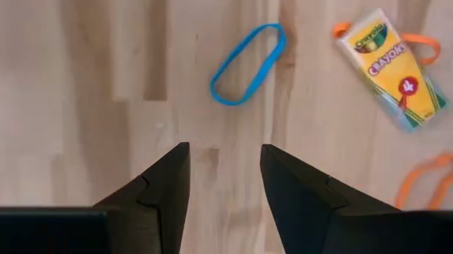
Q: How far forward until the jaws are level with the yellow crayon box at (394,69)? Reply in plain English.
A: 9.7 centimeters forward.
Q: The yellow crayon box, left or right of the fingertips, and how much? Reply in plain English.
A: Something like 13.6 centimeters right.
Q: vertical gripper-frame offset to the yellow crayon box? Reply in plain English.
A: Looks like 2.1 centimeters up.
